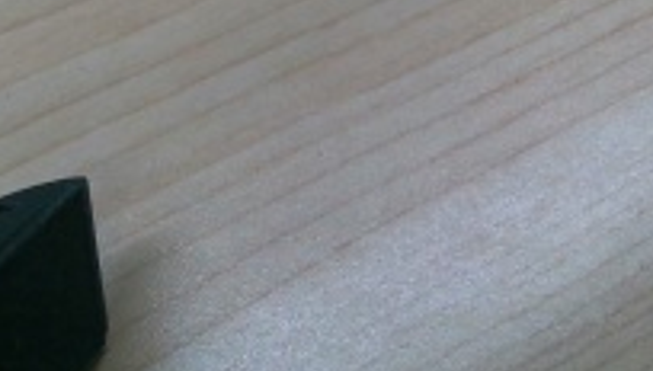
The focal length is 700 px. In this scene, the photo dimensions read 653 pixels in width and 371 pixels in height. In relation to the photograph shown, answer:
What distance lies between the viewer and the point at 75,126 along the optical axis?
0.479 ft

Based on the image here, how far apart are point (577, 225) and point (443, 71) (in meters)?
0.042

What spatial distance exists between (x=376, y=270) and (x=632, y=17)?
0.269 ft

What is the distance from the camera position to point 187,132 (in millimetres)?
144

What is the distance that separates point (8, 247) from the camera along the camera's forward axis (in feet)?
0.248

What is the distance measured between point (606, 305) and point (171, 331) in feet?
0.260

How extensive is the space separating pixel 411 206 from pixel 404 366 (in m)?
0.030

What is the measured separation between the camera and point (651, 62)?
14.6cm

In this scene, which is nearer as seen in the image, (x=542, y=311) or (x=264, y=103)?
(x=542, y=311)

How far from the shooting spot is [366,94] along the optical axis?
0.478 ft

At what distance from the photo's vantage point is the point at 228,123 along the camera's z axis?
5.69 inches

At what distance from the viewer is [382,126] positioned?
0.142 m

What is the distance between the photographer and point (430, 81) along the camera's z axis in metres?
0.146

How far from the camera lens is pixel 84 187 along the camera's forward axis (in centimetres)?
9.2

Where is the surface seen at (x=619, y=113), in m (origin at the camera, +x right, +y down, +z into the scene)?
(0.061, -0.015, 0.141)

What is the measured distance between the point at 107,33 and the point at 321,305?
0.257ft

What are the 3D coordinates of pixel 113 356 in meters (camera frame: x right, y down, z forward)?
(-0.038, 0.030, 0.126)

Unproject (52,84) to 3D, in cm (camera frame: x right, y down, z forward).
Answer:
(-5.8, -2.2, 15.0)
